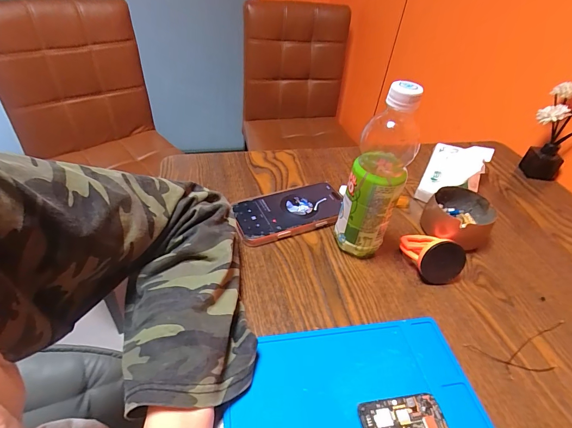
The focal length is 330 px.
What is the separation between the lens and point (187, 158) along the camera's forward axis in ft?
1.864

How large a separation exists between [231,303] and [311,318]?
3.66 inches

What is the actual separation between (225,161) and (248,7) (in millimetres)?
902

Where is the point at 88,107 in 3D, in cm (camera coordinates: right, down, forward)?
(-60.9, -32.9, 102.4)

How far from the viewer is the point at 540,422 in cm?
29.9

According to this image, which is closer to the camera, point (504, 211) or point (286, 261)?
point (286, 261)

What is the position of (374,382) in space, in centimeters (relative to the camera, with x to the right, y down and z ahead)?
(8.2, 15.7, 30.9)

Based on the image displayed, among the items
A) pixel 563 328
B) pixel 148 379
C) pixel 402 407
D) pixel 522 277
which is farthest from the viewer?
pixel 522 277

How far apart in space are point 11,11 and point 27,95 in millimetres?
220

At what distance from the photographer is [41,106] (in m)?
1.009

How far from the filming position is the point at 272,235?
16.83 inches

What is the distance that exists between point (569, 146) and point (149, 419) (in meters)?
0.745

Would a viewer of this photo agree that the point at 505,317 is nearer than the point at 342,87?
Yes

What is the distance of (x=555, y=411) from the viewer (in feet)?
1.006

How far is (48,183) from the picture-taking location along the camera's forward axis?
0.806ft

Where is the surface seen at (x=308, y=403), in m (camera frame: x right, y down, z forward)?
(0.020, 0.167, 0.292)

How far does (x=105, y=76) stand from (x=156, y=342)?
103.5 cm

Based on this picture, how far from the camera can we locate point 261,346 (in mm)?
324

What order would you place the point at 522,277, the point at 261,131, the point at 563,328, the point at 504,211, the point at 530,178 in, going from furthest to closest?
the point at 261,131 > the point at 530,178 > the point at 504,211 > the point at 522,277 > the point at 563,328

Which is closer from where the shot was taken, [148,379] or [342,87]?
[148,379]

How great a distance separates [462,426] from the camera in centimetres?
28.8

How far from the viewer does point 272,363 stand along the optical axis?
315 millimetres

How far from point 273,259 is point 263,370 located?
0.440 feet
